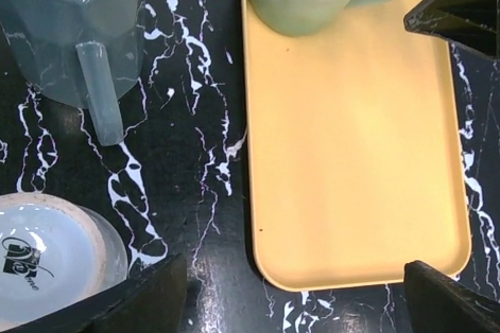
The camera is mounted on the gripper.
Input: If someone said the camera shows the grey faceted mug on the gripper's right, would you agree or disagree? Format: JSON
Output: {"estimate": "disagree"}
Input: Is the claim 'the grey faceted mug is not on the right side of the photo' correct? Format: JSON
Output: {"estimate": "yes"}
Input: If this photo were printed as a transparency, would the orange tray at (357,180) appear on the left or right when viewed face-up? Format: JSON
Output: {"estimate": "right"}
